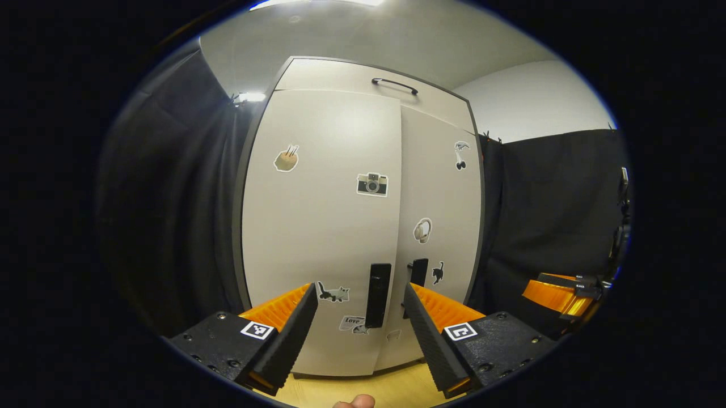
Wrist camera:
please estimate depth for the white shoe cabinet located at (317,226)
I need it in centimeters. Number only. 23.3
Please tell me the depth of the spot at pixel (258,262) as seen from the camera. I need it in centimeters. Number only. 20.9
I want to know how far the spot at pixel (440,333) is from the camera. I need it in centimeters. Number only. 6.9
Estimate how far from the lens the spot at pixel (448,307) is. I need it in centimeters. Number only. 9.0
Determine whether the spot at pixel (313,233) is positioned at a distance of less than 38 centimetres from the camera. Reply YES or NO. YES
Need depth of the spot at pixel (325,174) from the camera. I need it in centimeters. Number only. 23.9
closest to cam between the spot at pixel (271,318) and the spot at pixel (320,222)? spot at pixel (271,318)
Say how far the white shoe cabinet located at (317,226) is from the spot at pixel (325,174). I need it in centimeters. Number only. 7.9
